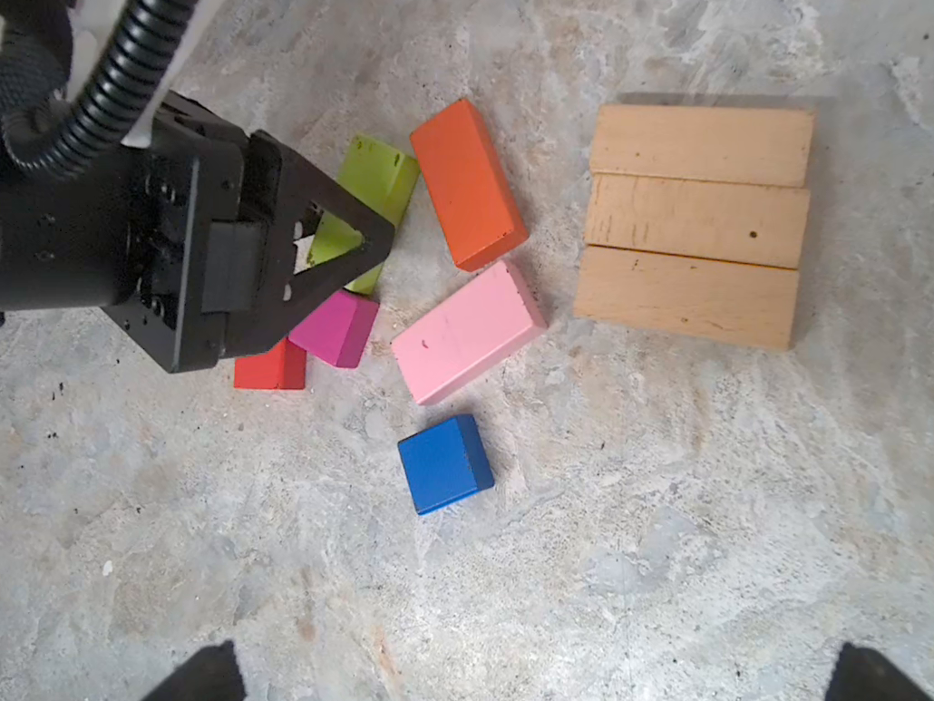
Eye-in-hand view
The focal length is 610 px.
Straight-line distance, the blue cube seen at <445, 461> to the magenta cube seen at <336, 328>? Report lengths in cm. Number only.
7.5
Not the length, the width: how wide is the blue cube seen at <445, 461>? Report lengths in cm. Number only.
3.3
